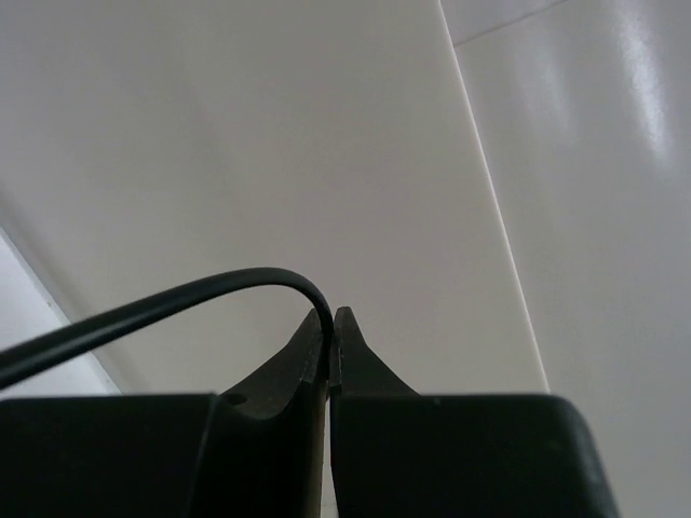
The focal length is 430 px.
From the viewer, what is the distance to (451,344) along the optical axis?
20.58 inches

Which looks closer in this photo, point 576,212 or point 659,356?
point 576,212

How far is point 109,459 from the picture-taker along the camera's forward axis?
0.031 meters

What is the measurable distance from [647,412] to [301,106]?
0.559m

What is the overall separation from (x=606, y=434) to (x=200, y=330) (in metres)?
0.549

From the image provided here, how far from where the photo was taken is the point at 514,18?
39.0 cm

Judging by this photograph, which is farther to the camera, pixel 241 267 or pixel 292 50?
pixel 241 267

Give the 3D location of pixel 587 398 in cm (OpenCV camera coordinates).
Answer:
(30.6, 17.4, 53.8)

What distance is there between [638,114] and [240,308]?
0.477 meters

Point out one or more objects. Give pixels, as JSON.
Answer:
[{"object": "thin black cable", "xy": [162, 307]}]

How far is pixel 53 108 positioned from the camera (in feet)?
1.484

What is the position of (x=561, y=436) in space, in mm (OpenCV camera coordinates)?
(16, 13, 31)

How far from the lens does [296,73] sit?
41.5 cm

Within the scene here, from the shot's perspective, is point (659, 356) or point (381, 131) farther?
point (659, 356)

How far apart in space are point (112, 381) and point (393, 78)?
53.3 cm

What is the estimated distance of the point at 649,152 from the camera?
1.371 feet

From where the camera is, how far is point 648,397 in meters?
0.525

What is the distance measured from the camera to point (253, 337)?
1.801ft
